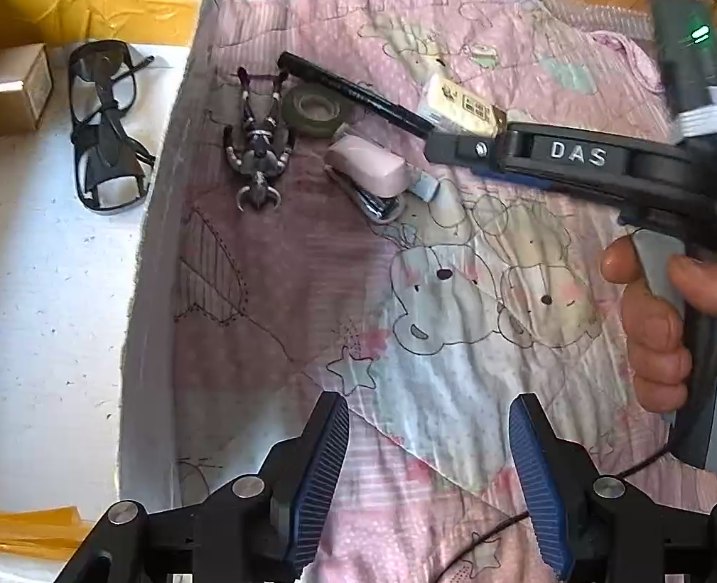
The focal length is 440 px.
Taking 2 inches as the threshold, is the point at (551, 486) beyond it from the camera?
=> Yes
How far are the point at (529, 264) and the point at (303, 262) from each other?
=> 7 inches
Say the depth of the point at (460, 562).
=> 8 inches
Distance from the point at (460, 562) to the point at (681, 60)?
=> 11 inches
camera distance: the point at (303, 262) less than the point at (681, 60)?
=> No
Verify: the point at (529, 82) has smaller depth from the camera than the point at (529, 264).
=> No
